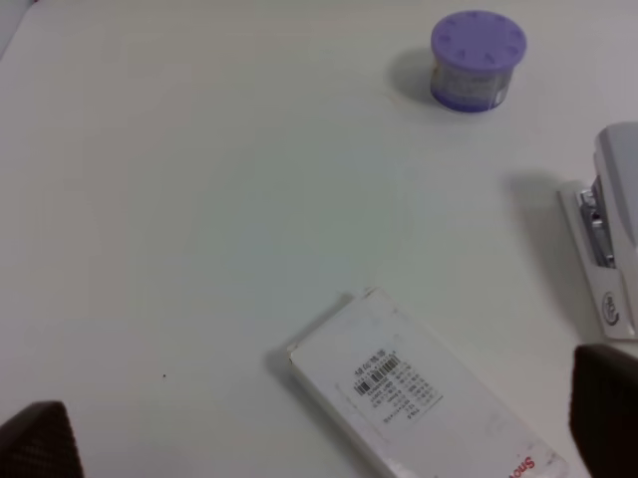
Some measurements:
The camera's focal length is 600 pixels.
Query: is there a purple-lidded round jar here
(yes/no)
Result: Yes
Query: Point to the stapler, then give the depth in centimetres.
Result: (616, 230), 35.3 centimetres
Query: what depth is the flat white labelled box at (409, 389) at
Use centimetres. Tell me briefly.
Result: 32.8 centimetres, roughly.
